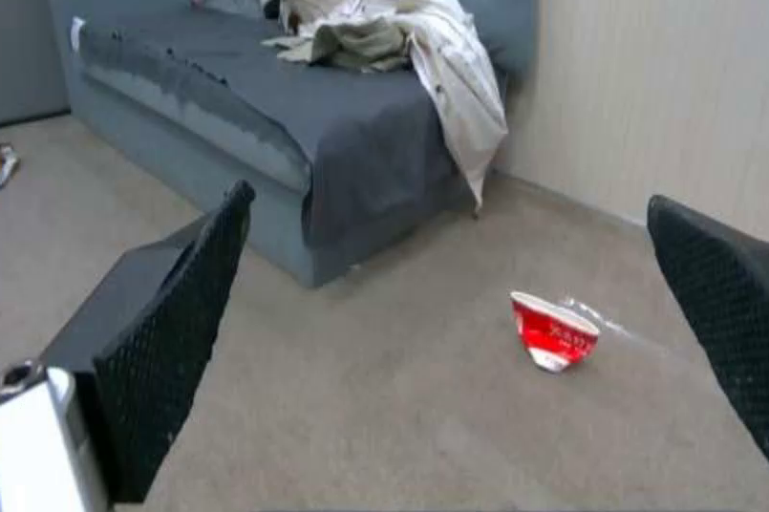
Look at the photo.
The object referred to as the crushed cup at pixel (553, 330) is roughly 13 centimeters long.
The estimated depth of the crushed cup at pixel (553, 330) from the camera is 82 centimeters.
